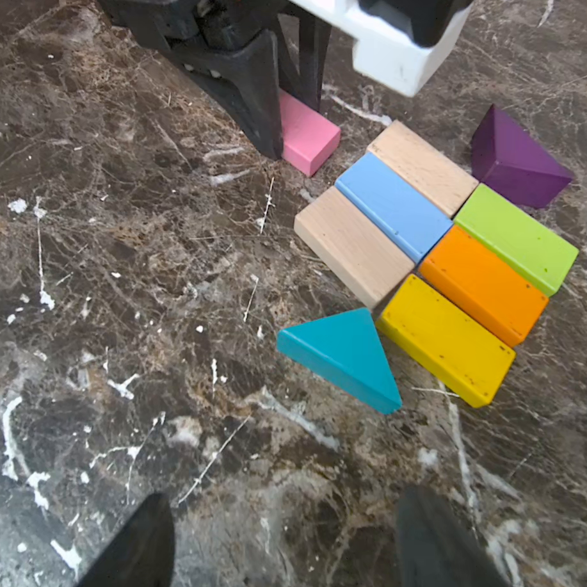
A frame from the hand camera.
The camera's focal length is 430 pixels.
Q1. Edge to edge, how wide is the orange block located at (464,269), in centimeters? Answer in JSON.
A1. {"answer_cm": 3.2}

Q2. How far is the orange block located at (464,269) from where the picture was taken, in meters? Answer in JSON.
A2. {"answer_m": 0.218}

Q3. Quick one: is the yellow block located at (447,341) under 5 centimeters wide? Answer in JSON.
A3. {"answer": true}

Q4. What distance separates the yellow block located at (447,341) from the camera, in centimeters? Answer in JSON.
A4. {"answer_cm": 20.3}

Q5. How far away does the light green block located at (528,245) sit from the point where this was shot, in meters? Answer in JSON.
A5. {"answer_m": 0.225}

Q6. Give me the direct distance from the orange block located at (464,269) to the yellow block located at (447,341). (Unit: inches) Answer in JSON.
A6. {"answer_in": 1.5}

